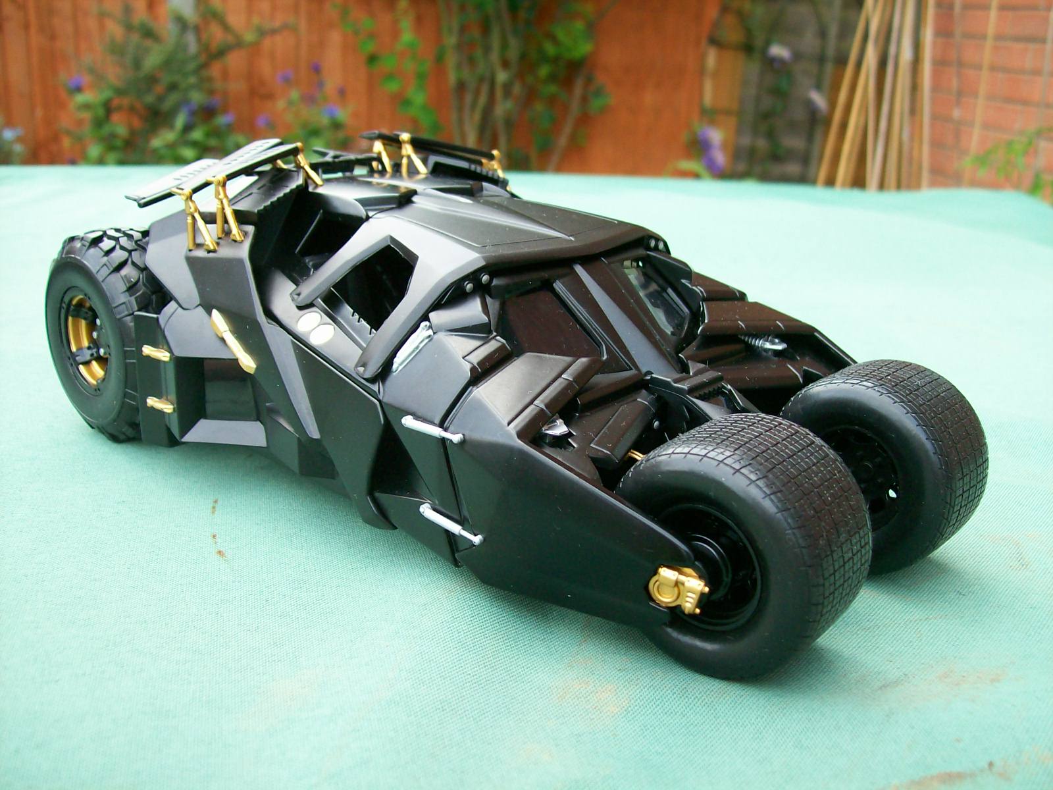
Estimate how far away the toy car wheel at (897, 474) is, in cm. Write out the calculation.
Endpoints: (847, 366), (946, 541)
Physical size ≈ 5.2 cm
Apparent size = sqrt((946 - 847)^2 + (541 - 366)^2) = 201 px
Focal length ≈ 1090 px
Distance = focal length * physical size / apparent size = 1090 * 5.2 / 201 = 28.2 cm
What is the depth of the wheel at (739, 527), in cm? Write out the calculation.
Endpoints: (744, 414), (744, 680)
Physical size ≈ 5.8 cm
Apparent size = 680 - 414 = 266 px
Distance = focal length * physical size / apparent size = 1090 * 5.8 / 266 = 23.8 cm
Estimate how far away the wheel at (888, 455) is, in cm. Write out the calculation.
Endpoints: (846, 366), (946, 542)
Physical size ≈ 5.2 cm
Apparent size = sqrt((946 - 846)^2 + (542 - 366)^2) = 202 px
Distance = focal length * physical size / apparent size = 1090 * 5.2 / 202 = 28.1 cm
